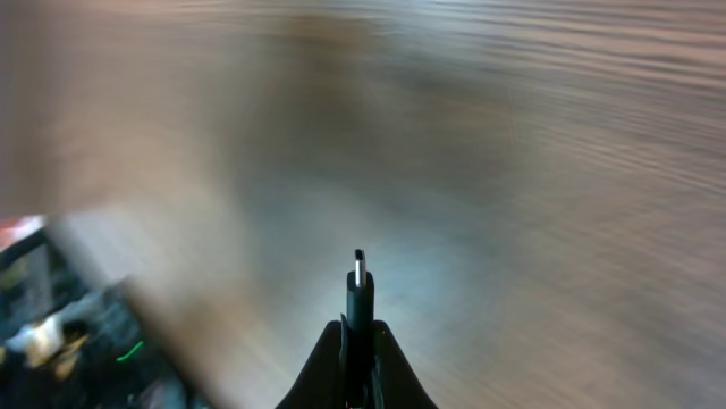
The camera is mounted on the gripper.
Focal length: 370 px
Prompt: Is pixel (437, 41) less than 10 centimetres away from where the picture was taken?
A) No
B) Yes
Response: A

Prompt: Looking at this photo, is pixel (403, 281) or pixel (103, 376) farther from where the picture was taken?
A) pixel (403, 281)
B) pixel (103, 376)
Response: B

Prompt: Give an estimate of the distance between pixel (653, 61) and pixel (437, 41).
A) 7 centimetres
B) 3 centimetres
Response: A

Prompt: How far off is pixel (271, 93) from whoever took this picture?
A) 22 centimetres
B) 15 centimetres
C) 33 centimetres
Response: A

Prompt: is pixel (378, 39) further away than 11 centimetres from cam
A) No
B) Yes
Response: B

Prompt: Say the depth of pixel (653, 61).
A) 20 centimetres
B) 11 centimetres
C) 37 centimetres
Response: B

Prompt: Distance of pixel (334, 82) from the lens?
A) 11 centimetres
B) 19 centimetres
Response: B

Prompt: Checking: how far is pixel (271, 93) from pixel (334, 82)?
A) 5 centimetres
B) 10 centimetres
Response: A

